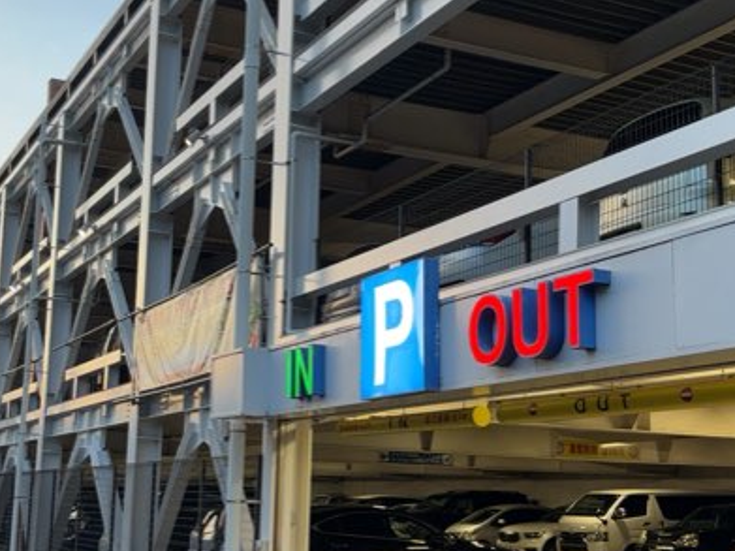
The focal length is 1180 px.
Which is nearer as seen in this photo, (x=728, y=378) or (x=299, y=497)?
(x=728, y=378)

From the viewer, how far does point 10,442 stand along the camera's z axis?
1123 inches

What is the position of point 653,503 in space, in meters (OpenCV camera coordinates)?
(5.78, 4.62, 24.21)

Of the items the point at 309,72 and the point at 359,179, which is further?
the point at 359,179

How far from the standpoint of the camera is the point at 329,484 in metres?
30.8

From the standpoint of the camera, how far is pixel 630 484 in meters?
32.2

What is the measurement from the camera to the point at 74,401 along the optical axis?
2280 cm

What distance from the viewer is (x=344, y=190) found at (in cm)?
2098

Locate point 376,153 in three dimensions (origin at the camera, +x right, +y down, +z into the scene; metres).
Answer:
(0.14, -1.98, 19.37)

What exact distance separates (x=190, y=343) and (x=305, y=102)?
4142mm

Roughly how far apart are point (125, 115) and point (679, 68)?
10.3 metres

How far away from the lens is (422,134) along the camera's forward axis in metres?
17.0

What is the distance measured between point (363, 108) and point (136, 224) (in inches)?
249

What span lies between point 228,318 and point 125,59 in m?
9.02

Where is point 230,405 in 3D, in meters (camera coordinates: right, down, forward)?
(-1.56, 1.47, 13.29)

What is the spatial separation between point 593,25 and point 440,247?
4.63 metres

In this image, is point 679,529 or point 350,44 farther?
point 679,529

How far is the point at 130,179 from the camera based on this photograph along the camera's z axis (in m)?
21.4

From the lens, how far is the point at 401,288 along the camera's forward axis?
412 inches

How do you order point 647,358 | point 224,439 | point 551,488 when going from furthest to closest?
point 551,488 > point 224,439 > point 647,358

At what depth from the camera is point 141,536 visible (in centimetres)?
1860

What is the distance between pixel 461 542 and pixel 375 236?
27.4ft

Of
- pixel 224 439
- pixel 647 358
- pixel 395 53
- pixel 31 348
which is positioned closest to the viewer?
pixel 647 358
